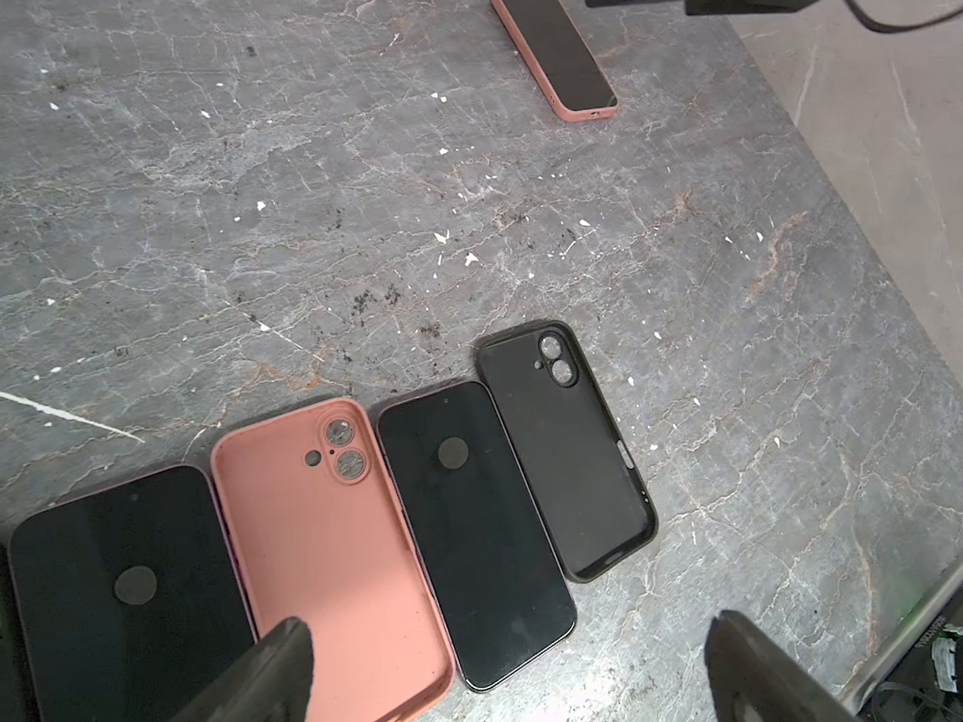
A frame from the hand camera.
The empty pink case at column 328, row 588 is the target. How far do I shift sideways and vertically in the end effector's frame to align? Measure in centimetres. 9.0 centimetres to the left, 9.3 centimetres down
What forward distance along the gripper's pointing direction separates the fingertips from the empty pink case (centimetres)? About 9.6 centimetres
